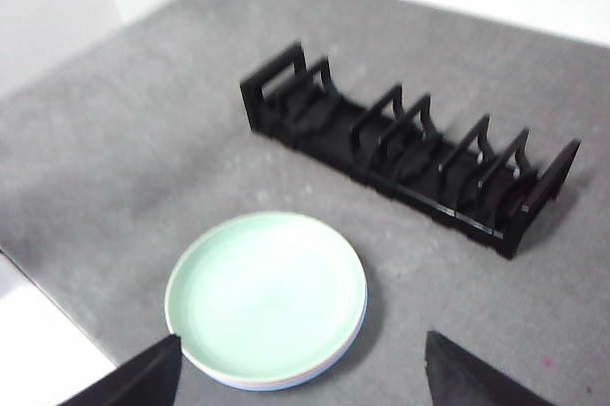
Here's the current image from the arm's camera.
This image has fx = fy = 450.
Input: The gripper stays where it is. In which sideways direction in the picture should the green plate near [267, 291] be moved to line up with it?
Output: Right.
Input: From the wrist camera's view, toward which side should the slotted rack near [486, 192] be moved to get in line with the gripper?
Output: Left.
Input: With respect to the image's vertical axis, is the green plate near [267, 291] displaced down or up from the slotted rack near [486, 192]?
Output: Down.
